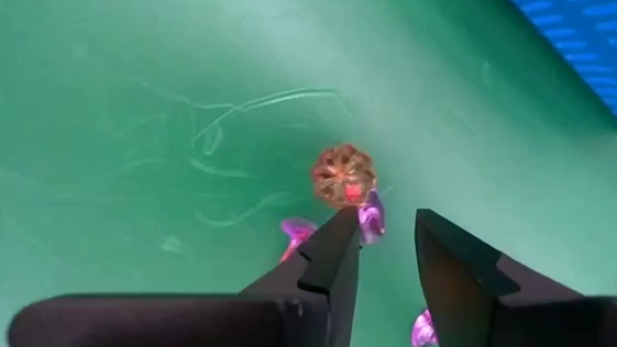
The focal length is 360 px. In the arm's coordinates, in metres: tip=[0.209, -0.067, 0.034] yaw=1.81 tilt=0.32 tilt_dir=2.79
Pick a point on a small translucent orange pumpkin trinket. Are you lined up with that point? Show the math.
Small translucent orange pumpkin trinket: at (335, 193)
Spot straight below the gripper: (371, 202)
Gap right in the image ≈ -0.014 m
Gap up in the image ≈ 0.005 m
Image right, in the arm's axes = (cos(yaw), sin(yaw)) = (cos(1.81), sin(1.81)) = (-0.237, 0.972)
Image up, in the arm's axes = (-sin(yaw), cos(yaw)) = (-0.972, -0.237)
Move = gap right · image right + gap up · image up = -0.014 · (-0.237, 0.972) + 0.005 · (-0.972, -0.237) = (-0.002, -0.015) m
Target = tip + move = (0.209, -0.067) + (-0.002, -0.015) = (0.207, -0.082) m
Length of the move = √((-0.002)² + (-0.015)²) = 0.015 m
Lined up (within 0.02 m)? 0.015 < 0.02, so yes
